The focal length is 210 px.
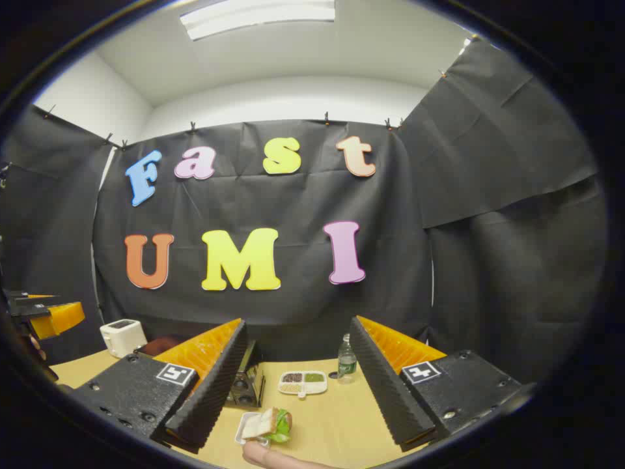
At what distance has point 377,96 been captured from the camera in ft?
4.495

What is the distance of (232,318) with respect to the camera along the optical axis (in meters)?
0.799

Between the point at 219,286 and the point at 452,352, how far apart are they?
108.8cm

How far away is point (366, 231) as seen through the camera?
36.24 inches

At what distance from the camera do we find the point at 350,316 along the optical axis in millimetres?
855

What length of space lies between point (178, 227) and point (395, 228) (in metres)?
1.031

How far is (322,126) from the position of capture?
1.037m

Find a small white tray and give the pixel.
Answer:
[239,431]

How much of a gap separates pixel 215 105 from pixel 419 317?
2.154 m

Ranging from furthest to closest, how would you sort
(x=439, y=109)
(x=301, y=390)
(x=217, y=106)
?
(x=217, y=106), (x=439, y=109), (x=301, y=390)

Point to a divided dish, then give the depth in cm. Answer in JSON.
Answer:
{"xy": [301, 383], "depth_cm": 53.7}

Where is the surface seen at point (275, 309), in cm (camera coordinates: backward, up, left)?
(-83.0, -36.4, 15.5)

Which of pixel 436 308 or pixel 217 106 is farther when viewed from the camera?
pixel 217 106

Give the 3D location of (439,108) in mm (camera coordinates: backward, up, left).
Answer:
(-673, 668, -616)

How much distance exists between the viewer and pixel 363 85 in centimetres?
142.0

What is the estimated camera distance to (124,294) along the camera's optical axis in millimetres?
711

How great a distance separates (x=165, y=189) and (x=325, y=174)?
82.7 centimetres

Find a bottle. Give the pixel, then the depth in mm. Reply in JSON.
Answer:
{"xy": [346, 364], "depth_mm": 543}

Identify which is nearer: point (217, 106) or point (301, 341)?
point (301, 341)

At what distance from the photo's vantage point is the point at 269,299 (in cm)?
83.9
